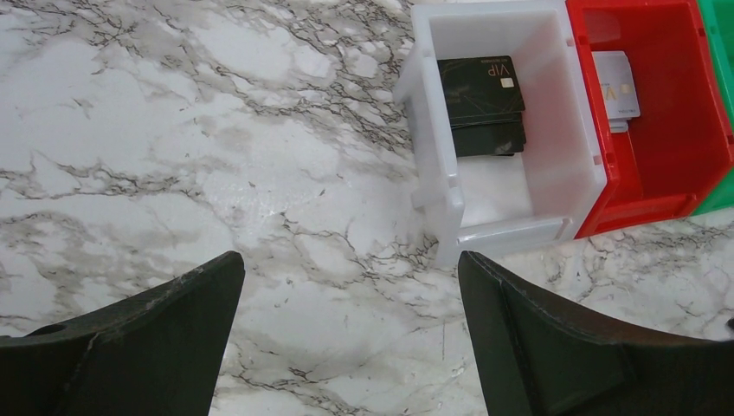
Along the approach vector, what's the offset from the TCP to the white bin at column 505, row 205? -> 5.3 in
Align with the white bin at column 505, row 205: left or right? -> right
